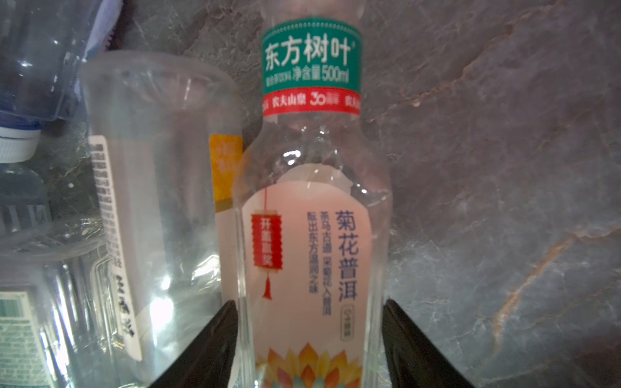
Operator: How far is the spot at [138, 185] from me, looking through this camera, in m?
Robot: 0.075
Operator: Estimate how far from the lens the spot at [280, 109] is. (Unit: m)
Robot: 0.078
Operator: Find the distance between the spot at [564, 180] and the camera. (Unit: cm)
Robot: 12.5
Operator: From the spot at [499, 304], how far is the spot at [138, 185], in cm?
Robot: 20.4
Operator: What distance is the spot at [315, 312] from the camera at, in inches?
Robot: 2.9
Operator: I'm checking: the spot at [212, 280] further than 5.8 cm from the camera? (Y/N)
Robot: Y
